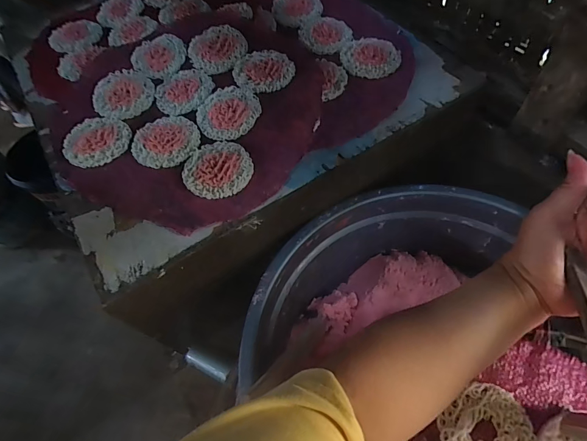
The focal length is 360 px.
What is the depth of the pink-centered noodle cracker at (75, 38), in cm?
57.4
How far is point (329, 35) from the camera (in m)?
0.528
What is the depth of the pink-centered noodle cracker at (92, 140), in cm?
44.6
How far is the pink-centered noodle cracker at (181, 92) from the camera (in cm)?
48.5
